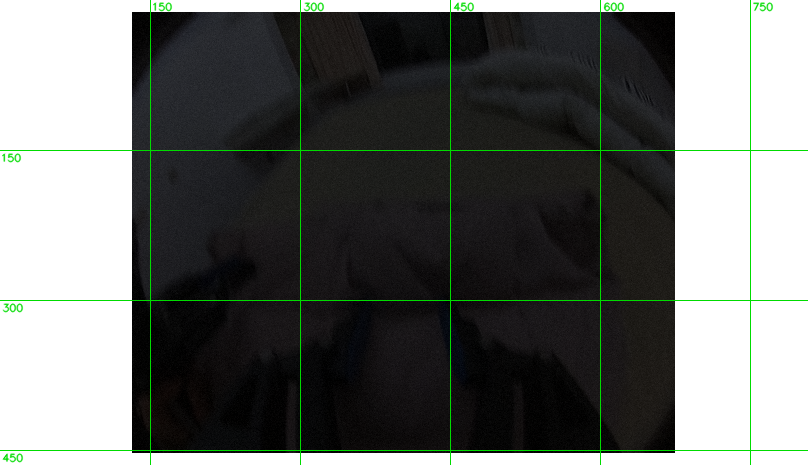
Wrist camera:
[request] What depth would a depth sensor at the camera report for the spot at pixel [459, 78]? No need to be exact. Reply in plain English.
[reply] Its depth is about 1.5 m.
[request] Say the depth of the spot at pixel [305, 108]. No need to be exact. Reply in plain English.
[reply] It's roughly 1.7 m from the lens.
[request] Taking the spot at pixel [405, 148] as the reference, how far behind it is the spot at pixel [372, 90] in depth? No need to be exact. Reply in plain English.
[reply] Close to 1.4 m.
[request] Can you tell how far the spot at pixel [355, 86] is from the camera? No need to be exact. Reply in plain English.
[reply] 2.0 m, roughly.
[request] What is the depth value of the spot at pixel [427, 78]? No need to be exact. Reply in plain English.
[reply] The depth is 1.8 m.
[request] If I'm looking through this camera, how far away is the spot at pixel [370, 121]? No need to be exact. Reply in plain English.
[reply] 0.8 m.
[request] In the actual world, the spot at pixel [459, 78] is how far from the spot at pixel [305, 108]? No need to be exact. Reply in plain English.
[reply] Somewhere around 1.6 m.
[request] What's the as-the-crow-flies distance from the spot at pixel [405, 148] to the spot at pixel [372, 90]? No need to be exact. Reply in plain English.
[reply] ~2.1 m
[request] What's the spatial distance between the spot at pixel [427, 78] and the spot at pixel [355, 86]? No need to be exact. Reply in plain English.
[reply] It comes to 0.9 m.
